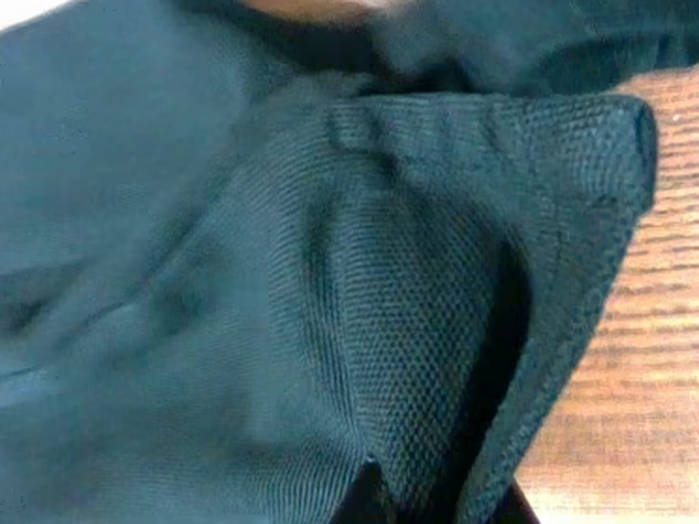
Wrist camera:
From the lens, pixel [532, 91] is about 12 centimetres away.
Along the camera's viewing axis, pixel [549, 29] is 11 centimetres out.
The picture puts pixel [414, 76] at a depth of 13 centimetres.
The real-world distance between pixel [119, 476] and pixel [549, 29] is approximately 17 centimetres.
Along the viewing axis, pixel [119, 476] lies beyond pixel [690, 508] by 7 centimetres.
